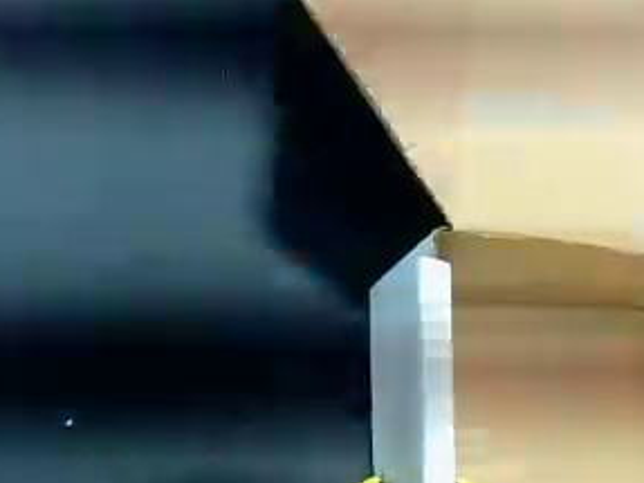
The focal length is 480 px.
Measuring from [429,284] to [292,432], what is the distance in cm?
5.3

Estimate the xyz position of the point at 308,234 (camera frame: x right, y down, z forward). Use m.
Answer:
(-0.003, -0.002, 0.120)

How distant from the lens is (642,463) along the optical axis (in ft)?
0.385

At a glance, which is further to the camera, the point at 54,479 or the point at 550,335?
the point at 550,335

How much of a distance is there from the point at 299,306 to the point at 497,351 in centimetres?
5.5

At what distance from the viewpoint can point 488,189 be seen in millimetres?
78

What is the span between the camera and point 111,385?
10.5 cm

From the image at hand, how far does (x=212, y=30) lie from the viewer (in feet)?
0.430

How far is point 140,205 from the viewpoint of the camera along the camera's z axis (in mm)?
116

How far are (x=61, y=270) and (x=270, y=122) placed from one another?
6.7 cm

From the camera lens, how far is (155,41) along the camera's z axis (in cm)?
12.8

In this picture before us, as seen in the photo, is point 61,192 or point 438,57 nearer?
point 438,57

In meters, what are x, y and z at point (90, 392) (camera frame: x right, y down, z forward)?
(-0.059, 0.034, 0.104)

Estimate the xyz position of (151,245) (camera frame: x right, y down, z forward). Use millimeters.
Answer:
(-43, 0, 114)

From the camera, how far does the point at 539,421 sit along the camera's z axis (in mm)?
117

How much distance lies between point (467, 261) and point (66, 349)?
0.320 ft

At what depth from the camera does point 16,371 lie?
0.102 metres

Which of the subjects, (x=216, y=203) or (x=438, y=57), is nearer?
(x=438, y=57)

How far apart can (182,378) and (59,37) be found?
0.111m

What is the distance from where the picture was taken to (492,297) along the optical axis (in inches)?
4.60

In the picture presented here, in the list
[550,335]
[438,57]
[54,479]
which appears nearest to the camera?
[438,57]

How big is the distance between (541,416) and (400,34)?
10.7 cm

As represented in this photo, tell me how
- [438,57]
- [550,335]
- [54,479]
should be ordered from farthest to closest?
[550,335], [54,479], [438,57]
